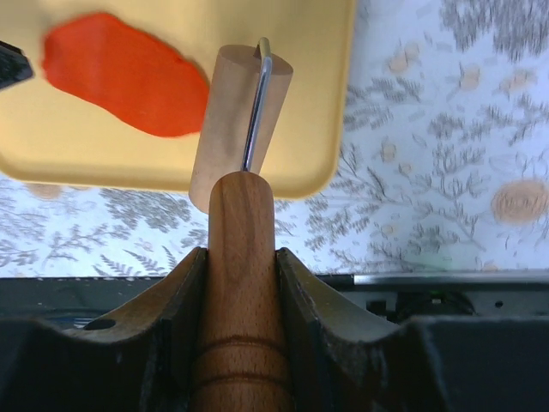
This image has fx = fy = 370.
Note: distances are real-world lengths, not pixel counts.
Operator: Measure how far the spot at column 533, row 240 and the spot at column 25, row 146 are from each other. Answer in a sentence.
Robot: In the real scene, the spot at column 533, row 240 and the spot at column 25, row 146 are separated by 43.4 centimetres, point to point.
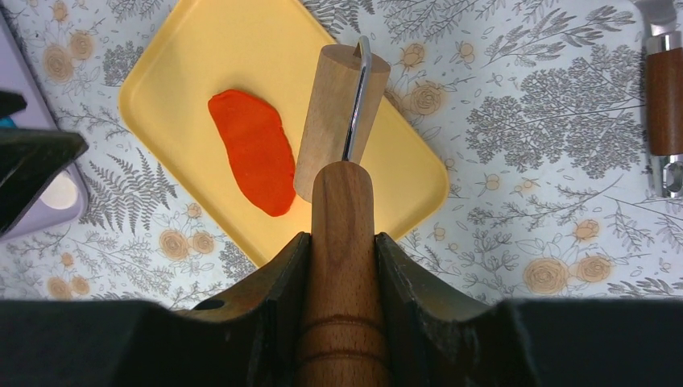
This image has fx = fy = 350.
Operator: Measure how far the spot at column 157, row 187 and the spot at column 555, row 56 are from each other. Answer in a sentence.
Robot: In the real scene, the spot at column 157, row 187 and the spot at column 555, row 56 are separated by 41.9 centimetres, point to point.
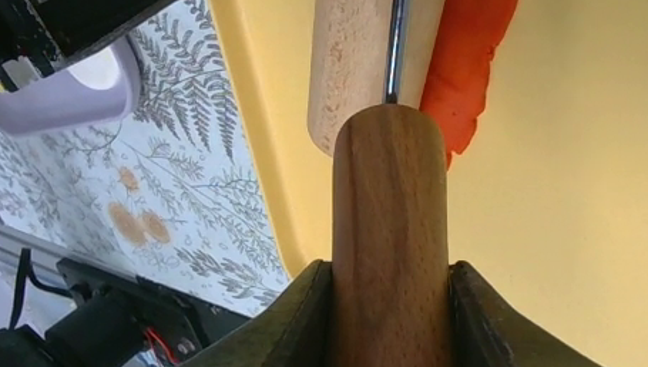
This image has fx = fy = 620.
Operator: Measure how far the spot at column 147, row 57 and the spot at column 136, row 88 are from each other. Answer in a sentence.
Robot: In the real scene, the spot at column 147, row 57 and the spot at column 136, row 88 are separated by 2.0 centimetres, point to point.
